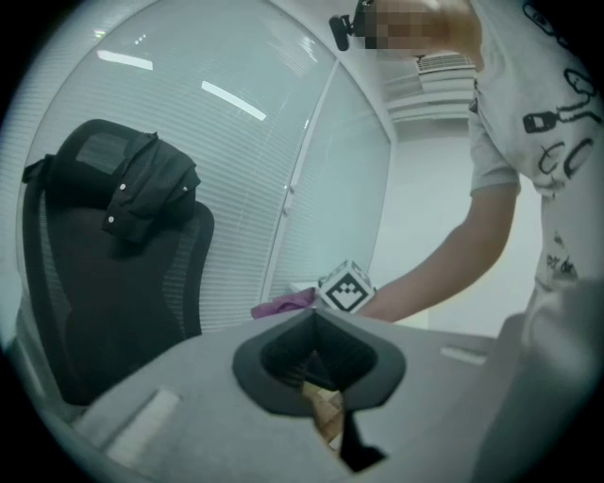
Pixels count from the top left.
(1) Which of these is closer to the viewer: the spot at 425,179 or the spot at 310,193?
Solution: spot at 310,193
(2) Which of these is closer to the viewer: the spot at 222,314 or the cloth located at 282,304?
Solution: cloth located at 282,304
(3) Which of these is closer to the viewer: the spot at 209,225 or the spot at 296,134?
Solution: spot at 209,225
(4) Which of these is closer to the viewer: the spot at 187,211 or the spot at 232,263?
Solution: spot at 187,211
